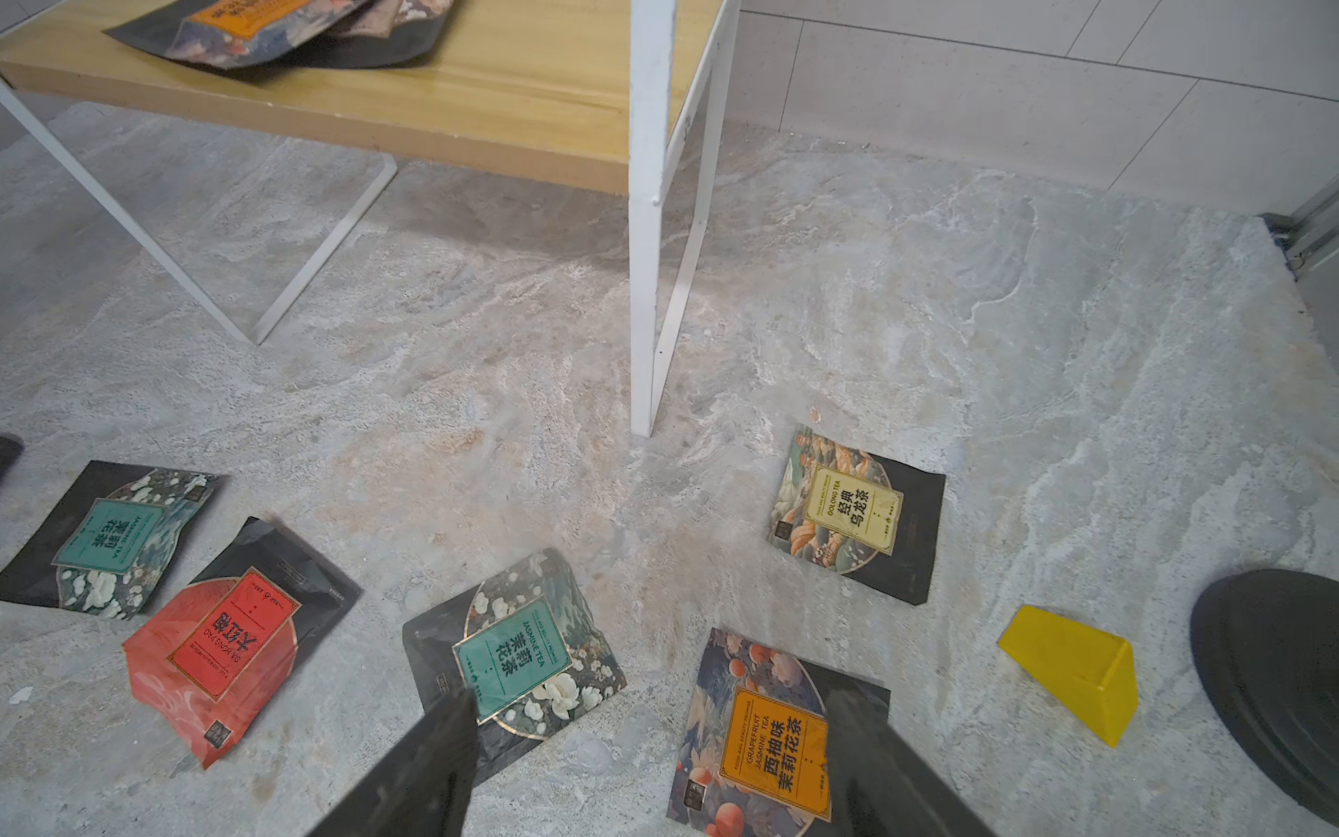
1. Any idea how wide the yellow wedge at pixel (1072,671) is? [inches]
Approximately 1.5 inches.
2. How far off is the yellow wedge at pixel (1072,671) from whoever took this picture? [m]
Looks like 0.219 metres.
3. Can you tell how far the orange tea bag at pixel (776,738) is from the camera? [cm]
Approximately 22.1 centimetres.
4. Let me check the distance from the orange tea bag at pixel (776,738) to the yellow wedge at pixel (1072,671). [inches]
Roughly 5.6 inches in a straight line.
